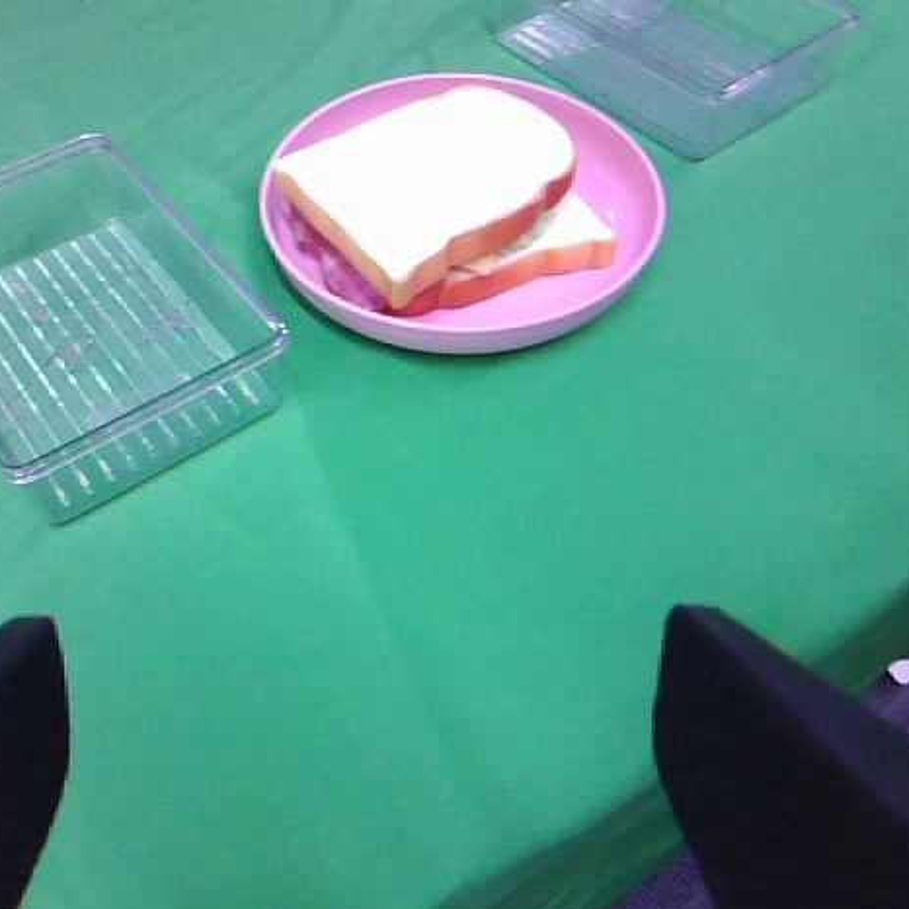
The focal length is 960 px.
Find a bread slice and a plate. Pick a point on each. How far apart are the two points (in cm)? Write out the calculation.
Bread slice: pixel (441, 180), depth ~ 49.9 cm
Plate: pixel (619, 184), depth ~ 52.9 cm
Gap in the image plane ~ 10.0 cm
Depth gap = 52.9 - 49.9 = 3.0 cm
Total distance = sqrt(gap in the image plane**2 + depth gap**2) = sqrt(10.0**2 + 3.0**2) = 10.4 cm
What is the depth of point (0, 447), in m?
0.406
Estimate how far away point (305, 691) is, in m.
0.375
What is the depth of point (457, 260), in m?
0.480
